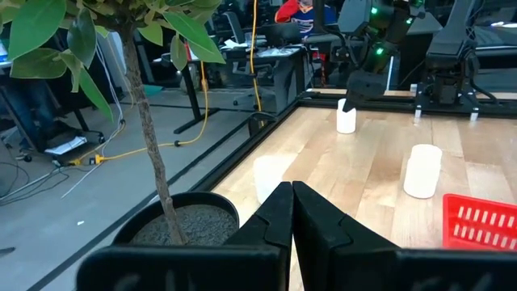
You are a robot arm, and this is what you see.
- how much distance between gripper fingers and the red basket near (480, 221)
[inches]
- approx 11.6 inches
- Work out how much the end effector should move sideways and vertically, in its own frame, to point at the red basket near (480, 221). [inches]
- Aligning the claw with the red basket near (480, 221) in the end effector's frame takes 9.0 inches to the right and 4.6 inches down.
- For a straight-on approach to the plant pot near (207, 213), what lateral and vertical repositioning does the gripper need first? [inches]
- Shift it 2.6 inches to the left and 4.1 inches down.
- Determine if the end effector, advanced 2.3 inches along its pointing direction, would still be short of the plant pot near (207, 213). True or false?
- true
